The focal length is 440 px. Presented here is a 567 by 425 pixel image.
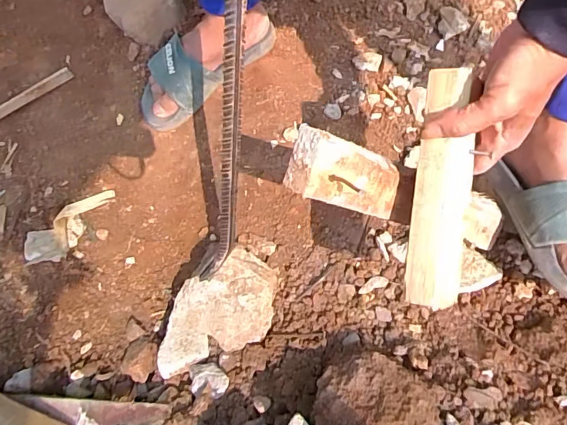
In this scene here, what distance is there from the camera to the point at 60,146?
2.646 feet

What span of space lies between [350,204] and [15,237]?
65.2 centimetres

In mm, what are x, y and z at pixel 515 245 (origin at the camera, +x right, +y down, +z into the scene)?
(288, 42, 540)

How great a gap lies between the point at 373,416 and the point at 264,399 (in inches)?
5.84

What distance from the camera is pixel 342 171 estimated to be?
377 mm

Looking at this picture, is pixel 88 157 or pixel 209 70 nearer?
pixel 209 70

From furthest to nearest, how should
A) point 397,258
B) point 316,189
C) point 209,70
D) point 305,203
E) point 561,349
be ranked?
point 209,70, point 305,203, point 397,258, point 561,349, point 316,189

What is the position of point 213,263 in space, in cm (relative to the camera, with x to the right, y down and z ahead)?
(-9.0, 6.6, 56.4)

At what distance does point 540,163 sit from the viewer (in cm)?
50.0

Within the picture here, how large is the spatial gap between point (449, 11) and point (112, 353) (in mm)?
754

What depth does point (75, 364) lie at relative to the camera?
2.150 ft

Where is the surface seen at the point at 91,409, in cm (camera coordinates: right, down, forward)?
(-25.0, 25.6, 56.6)

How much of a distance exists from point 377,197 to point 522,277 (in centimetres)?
25.2

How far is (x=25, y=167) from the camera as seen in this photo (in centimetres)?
81.9

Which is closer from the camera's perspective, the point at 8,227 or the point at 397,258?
the point at 397,258

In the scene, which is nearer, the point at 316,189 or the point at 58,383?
the point at 316,189

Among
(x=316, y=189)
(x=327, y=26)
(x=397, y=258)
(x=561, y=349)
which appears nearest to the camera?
(x=316, y=189)

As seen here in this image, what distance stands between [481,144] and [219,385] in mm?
418

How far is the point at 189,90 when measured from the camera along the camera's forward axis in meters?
0.699

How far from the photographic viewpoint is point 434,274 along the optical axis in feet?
1.241

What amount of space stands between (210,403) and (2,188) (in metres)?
0.583

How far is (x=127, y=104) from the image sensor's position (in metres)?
0.770

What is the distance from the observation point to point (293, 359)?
1.809 ft
